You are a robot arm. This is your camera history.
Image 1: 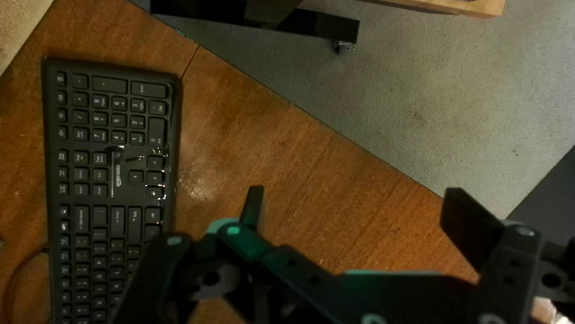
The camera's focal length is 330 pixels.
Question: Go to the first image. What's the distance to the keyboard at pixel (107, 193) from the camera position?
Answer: 385 mm

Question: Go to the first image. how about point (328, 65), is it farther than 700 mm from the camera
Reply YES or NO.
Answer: YES

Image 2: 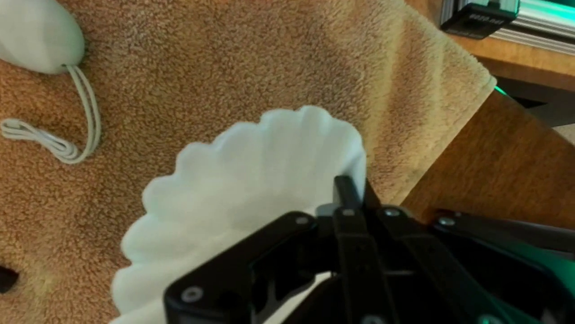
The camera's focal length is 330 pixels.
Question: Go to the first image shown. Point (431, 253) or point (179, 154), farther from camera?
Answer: point (431, 253)

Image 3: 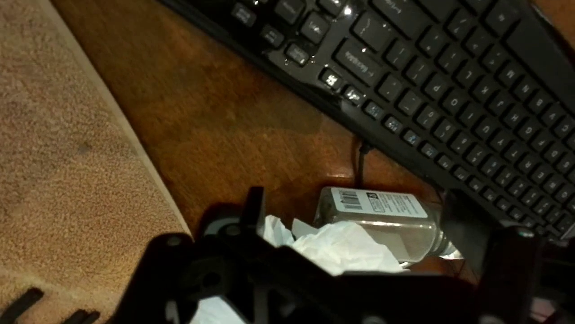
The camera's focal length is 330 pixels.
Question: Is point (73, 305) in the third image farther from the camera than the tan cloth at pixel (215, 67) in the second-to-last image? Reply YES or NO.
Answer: YES

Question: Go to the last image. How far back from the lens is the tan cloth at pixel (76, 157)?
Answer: 220 mm

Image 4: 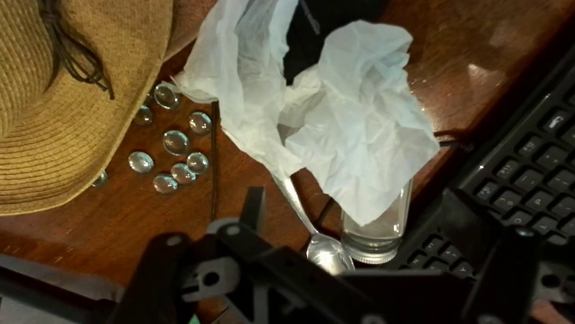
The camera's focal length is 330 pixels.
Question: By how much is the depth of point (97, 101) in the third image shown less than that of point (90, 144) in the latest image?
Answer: 37 mm

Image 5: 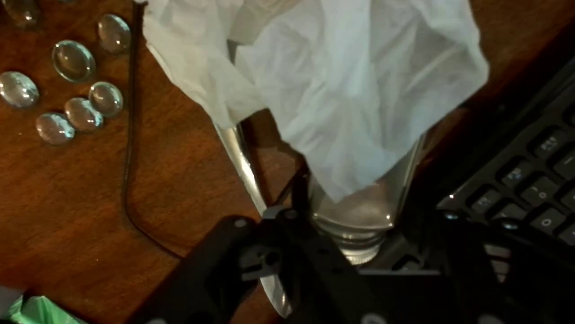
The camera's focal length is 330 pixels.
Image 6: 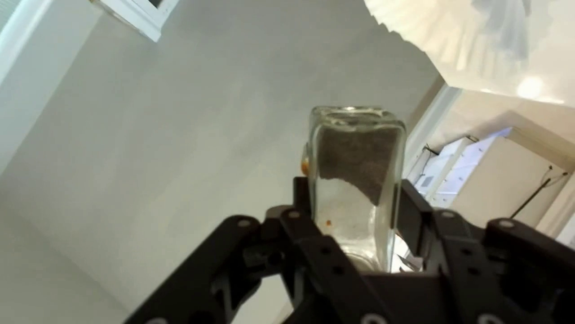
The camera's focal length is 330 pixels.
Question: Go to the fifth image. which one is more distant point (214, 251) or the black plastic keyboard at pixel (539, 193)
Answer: the black plastic keyboard at pixel (539, 193)

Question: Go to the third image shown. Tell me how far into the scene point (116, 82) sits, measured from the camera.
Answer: 210 mm

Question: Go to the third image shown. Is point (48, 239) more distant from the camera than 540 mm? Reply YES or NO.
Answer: NO

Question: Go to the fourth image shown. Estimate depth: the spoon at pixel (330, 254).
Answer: 277 mm

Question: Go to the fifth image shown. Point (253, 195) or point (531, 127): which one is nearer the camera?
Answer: point (531, 127)

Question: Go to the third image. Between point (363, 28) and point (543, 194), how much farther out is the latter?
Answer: 82 mm

